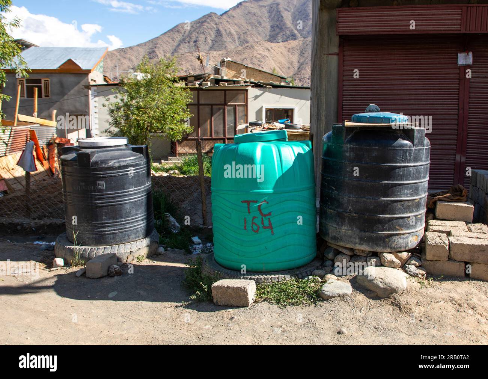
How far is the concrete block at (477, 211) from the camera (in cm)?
577.7
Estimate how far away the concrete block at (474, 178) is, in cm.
609.8
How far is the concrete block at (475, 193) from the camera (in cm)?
604.3
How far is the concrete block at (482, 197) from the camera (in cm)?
570.7
